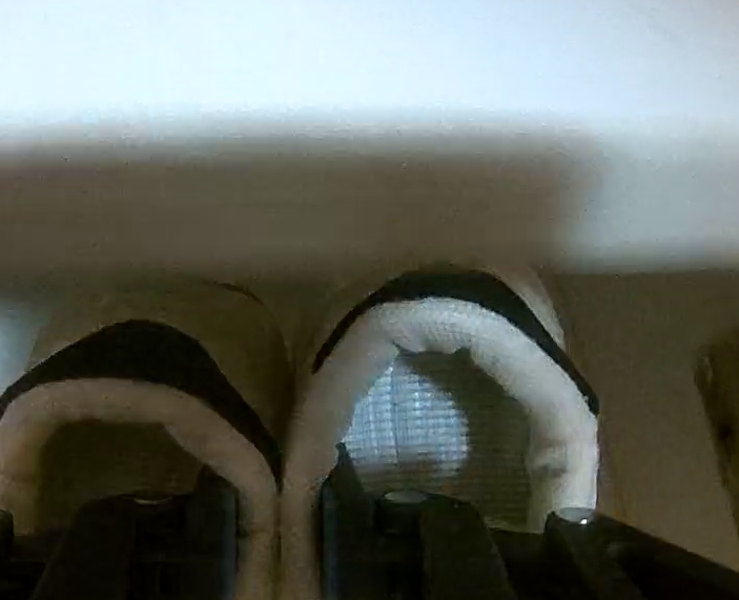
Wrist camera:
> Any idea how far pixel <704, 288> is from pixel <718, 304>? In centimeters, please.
0.8 centimeters
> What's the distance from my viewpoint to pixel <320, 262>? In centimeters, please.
9.1 centimeters
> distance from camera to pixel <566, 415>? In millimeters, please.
112 millimeters
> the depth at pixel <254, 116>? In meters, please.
0.084 meters
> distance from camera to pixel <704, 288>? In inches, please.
7.9 inches
